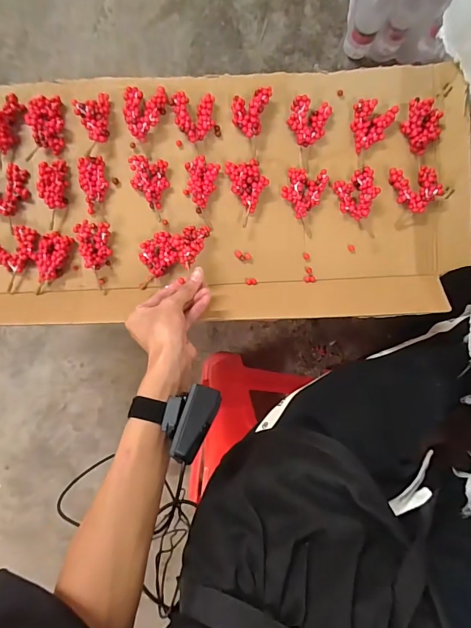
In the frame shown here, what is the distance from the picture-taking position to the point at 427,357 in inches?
20.80

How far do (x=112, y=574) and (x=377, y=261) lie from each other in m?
0.45

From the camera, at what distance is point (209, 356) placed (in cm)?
101.9

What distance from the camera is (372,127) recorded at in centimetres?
49.9

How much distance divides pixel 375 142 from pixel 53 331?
2.926ft

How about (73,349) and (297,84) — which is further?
(73,349)

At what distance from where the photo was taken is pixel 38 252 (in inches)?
20.10

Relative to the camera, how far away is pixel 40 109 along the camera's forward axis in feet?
1.62

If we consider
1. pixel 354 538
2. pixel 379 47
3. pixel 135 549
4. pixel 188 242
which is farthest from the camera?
pixel 379 47

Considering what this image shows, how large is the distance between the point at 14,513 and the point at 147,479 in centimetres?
95.2

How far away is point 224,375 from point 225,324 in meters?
0.17

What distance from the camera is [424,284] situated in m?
0.51

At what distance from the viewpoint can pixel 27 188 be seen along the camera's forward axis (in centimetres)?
51.7

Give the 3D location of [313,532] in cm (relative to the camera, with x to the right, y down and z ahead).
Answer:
(7.3, 20.4, 36.0)

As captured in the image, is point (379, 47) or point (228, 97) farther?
point (379, 47)

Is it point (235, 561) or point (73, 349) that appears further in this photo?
point (73, 349)

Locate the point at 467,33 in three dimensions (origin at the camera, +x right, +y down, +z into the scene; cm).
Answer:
(28.4, -34.4, 47.2)

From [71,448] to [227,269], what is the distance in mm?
792

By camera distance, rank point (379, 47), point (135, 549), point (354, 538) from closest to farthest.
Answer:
1. point (135, 549)
2. point (354, 538)
3. point (379, 47)

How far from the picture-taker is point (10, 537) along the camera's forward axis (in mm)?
1052

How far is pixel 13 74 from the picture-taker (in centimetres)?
96.4

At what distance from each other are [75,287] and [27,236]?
0.09 m

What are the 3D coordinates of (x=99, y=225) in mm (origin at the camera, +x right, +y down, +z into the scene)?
(-180, -117, 508)
